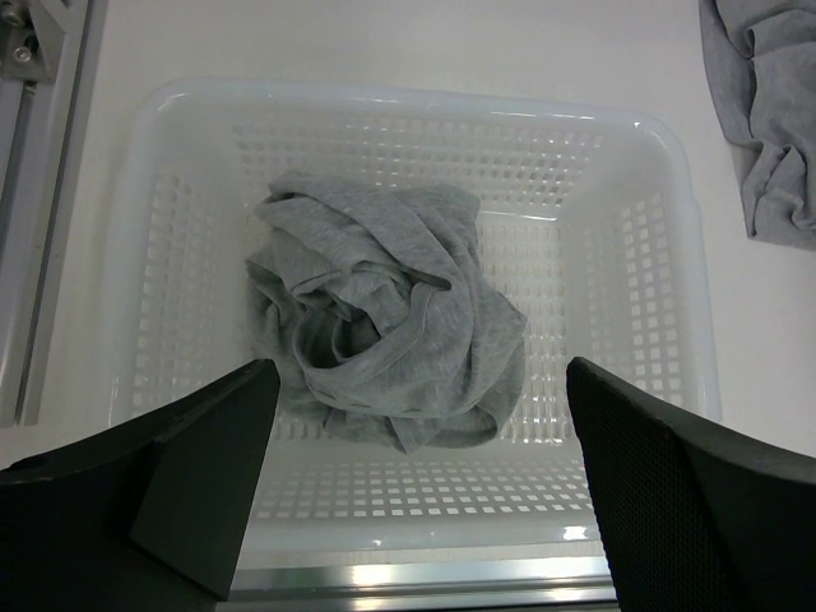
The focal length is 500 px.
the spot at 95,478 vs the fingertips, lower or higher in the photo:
Lower
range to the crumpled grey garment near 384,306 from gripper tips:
12 centimeters
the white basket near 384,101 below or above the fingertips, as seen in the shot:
Above
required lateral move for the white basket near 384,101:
Left
